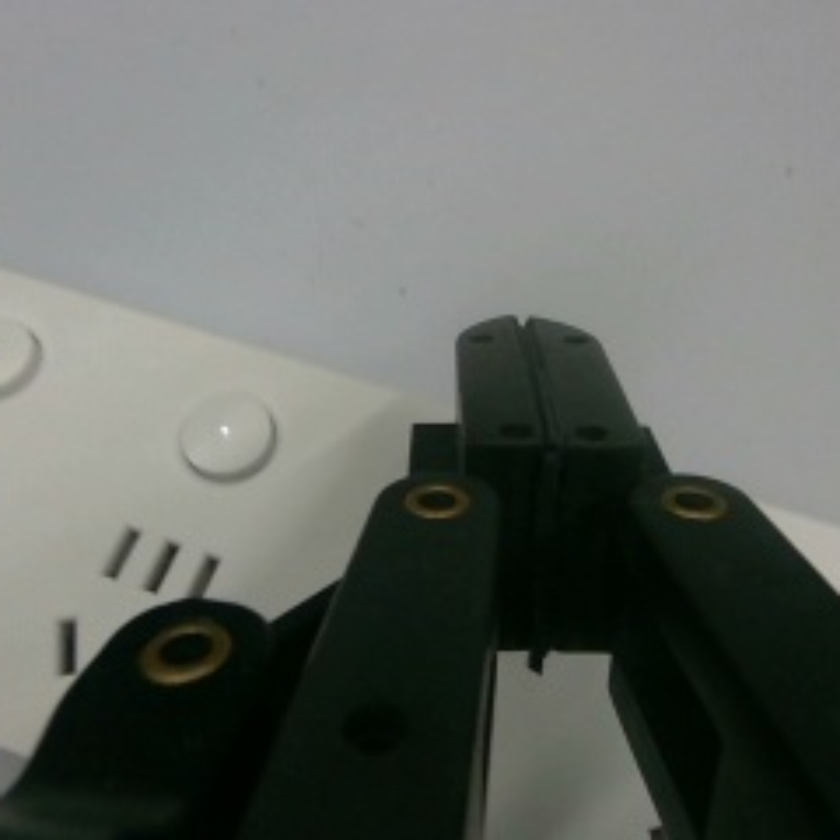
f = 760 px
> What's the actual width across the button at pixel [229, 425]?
Approximately 1.5 cm
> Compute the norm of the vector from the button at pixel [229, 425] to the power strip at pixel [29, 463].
Approximately 3.1 cm
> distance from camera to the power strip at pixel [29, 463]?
Approximately 11.7 cm
